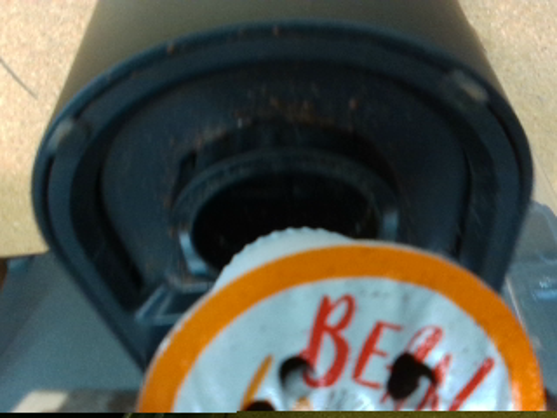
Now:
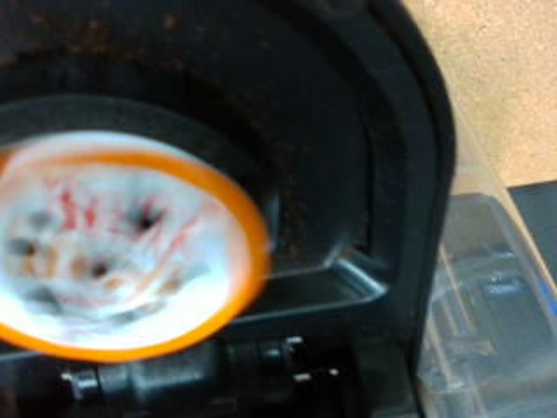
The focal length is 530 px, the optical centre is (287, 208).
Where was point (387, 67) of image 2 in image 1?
[493, 137]
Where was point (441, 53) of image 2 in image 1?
[503, 70]
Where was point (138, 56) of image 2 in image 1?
[326, 123]
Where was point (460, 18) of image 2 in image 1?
[523, 39]
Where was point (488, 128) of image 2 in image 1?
[544, 140]
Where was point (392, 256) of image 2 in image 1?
[476, 260]
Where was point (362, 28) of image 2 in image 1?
[481, 116]
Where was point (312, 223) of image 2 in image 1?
[417, 232]
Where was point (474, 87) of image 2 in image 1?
[532, 103]
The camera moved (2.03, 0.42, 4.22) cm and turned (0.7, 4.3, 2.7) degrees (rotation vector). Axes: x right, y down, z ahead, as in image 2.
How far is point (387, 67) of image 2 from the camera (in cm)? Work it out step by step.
Same point in image 1: (493, 137)
Lens distortion: small
With the camera's turn undone = (493, 137) rotated by (-0.7, -4.3, -2.7) degrees = (445, 137)
Shift in y = 137 − 67 = 70 px
Pixels from centre = 137 − 208 = -71 px
Depth = (focal length × move down − pixels from centre × move ahead) ÷ shift = (530 × 0.42 − (-71) × 4.22) ÷ 70 = (222.6 − (-299.62)) ÷ 70 = 522.22 ÷ 70 = 7.5 cm
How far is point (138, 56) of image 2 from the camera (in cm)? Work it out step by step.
Same point in image 1: (326, 123)
Lens distortion: small
With the camera's turn undone = (326, 123) rotated by (-0.7, -4.3, -2.7) degrees = (282, 129)
Shift in x = 282 − 138 = 144 px
Pixels from centre = 282 − 287 = -5 px
Depth = (focal length × move right − pixels from centre × move ahead) ÷ shift = (530 × 2.03 − (-5) × 4.22) ÷ 144 = (1075.9 − (-21.1)) ÷ 144 = 1097 ÷ 144 = 7.6 cm
